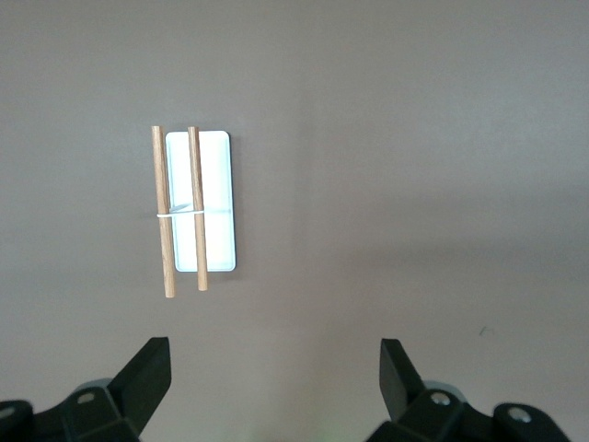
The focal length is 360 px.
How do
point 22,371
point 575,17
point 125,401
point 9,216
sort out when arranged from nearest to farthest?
point 125,401 < point 575,17 < point 9,216 < point 22,371

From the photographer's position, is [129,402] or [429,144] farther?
[429,144]

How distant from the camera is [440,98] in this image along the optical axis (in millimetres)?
586

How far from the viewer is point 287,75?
583 mm

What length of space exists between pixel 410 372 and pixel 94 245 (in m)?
0.65

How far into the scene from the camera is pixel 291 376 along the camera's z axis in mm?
670

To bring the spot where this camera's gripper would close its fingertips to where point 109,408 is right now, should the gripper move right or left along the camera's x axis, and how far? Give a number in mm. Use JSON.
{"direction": "left", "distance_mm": 44}

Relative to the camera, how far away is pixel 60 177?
61.6 centimetres

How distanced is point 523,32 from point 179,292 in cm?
72.4

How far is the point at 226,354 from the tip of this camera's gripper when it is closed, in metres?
0.55

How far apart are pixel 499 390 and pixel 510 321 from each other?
139 millimetres

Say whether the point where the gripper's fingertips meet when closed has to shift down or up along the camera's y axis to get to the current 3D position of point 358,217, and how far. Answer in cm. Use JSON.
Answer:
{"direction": "up", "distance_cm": 7.5}

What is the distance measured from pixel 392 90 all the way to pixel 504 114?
0.19 metres

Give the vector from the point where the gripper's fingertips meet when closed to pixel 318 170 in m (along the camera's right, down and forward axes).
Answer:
(0.047, -0.154, 0.443)

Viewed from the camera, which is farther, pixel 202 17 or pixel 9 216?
pixel 9 216

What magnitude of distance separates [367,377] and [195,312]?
343 mm

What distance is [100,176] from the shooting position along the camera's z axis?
0.61 m

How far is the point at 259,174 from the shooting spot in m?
0.61

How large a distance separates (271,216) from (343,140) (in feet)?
0.59

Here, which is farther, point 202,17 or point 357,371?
point 357,371

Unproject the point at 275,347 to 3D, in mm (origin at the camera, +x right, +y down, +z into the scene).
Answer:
(-40, 227, 661)

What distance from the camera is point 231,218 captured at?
618 mm

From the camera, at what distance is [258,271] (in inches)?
25.10

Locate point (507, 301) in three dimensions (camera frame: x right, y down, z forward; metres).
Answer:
(0.380, 0.138, 0.640)

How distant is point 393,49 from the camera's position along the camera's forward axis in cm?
57.5

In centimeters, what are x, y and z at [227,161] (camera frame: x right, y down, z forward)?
(-11.7, -10.7, 60.1)

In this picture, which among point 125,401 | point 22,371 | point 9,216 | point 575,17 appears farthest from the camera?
point 22,371
